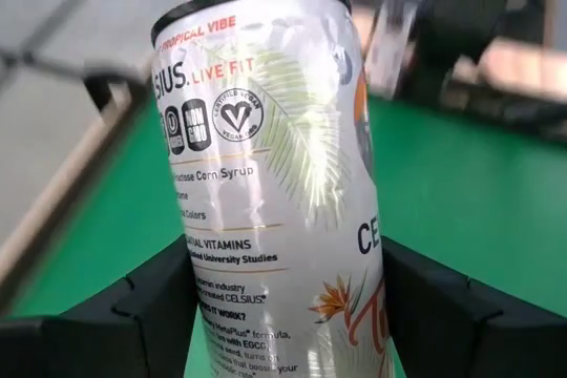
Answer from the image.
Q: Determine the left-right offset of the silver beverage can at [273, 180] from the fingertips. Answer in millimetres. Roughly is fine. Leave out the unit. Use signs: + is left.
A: 6
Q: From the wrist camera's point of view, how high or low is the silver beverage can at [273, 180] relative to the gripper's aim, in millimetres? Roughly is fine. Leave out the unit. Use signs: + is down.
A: -32
